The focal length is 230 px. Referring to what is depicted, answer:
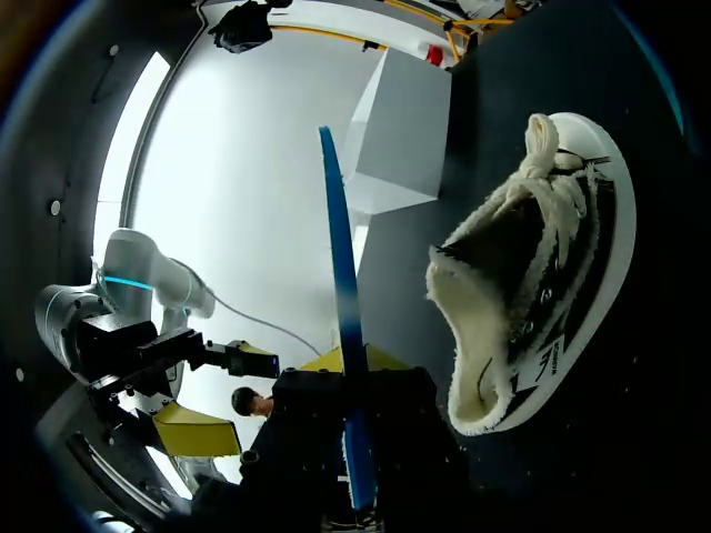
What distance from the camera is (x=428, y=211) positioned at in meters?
0.382

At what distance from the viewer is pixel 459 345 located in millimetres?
162

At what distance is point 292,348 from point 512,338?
71.71 inches

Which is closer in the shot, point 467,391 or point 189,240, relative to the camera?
point 467,391

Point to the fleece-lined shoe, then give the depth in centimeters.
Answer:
(533, 289), 7.9 centimeters

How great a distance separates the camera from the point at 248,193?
1.446 m

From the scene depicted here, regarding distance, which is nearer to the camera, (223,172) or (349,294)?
(349,294)

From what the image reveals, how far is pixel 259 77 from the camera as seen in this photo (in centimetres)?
125.7

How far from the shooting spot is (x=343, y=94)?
1.412 metres

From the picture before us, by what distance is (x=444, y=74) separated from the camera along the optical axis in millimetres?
329

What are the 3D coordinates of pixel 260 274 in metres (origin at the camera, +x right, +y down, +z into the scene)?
(-0.676, 0.079, 1.561)

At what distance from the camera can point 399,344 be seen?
0.387 metres

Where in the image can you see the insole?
[342, 311]

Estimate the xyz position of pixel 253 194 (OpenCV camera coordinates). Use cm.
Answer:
(-70.3, -47.0, 145.5)

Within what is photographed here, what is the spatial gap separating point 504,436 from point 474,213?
0.194 m

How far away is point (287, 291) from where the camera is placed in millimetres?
1619

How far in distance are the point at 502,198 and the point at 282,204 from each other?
5.092 ft

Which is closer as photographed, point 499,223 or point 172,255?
point 499,223

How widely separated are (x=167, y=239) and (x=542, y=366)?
203.1 centimetres
